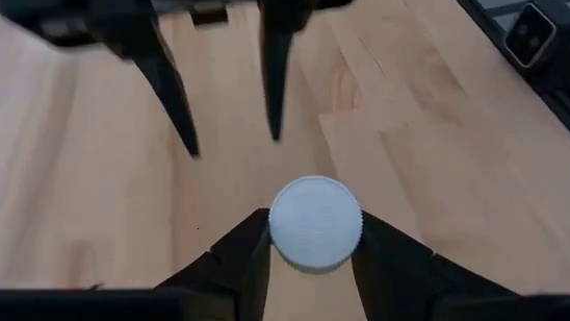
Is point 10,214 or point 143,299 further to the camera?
point 10,214

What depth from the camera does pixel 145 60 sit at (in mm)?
167

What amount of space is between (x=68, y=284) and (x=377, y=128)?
0.279 meters

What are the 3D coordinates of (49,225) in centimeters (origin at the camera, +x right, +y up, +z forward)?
(-19.8, -5.5, 27.9)

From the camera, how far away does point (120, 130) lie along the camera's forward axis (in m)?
0.333

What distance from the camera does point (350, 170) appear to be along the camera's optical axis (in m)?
0.280

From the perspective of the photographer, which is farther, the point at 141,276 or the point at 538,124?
the point at 538,124

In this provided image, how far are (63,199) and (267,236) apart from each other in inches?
10.92

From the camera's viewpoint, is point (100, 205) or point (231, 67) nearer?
point (100, 205)

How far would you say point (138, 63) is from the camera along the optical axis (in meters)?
0.166

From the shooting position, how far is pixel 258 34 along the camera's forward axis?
1.309 feet

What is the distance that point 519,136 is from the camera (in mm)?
283

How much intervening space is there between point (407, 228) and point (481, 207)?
0.059 m

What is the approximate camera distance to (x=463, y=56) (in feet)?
1.126

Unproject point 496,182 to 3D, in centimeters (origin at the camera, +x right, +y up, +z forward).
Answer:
(16.5, -1.7, 26.0)

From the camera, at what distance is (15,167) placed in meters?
0.320

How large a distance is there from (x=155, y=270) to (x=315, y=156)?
6.13 inches

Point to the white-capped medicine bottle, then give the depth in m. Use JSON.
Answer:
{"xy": [313, 221], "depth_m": 0.093}
